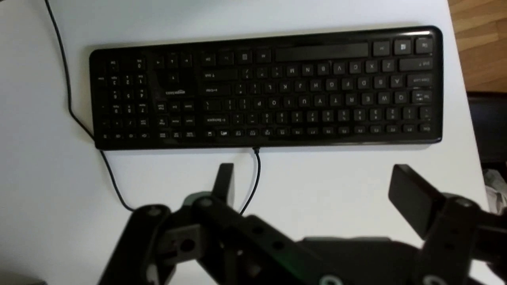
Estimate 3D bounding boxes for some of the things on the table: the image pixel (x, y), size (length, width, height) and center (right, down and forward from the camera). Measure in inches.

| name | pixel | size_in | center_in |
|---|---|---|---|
| black computer keyboard | [385, 86] | [17.5, 5.3, 0.8] | [0.1, -2.5, 14.8] |

